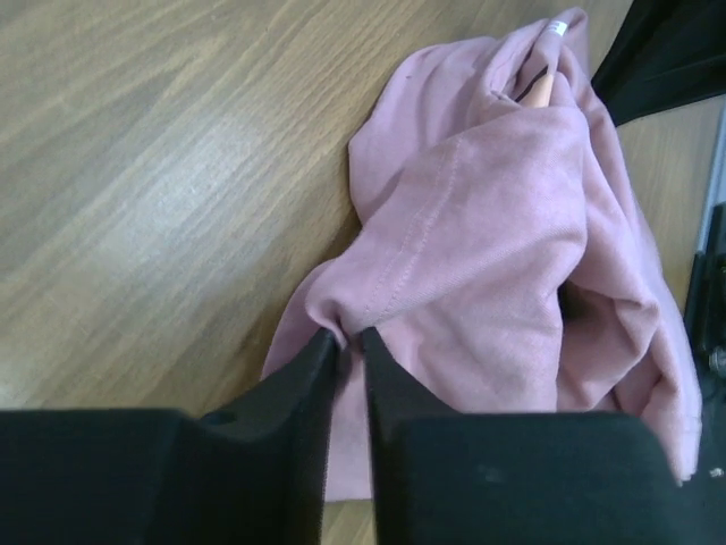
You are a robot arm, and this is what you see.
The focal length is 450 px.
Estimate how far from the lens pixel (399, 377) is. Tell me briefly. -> Pixel (399, 377) sits 9.6 cm from the camera.
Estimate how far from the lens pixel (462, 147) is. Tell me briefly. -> Pixel (462, 147) sits 16.3 cm from the camera.
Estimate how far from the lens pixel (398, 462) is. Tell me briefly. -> Pixel (398, 462) sits 3.2 cm from the camera.
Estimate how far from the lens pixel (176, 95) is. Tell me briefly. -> Pixel (176, 95) sits 16.9 cm from the camera.
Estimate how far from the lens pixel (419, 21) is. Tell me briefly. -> Pixel (419, 21) sits 25.4 cm from the camera.
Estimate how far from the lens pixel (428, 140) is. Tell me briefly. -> Pixel (428, 140) sits 19.7 cm from the camera.
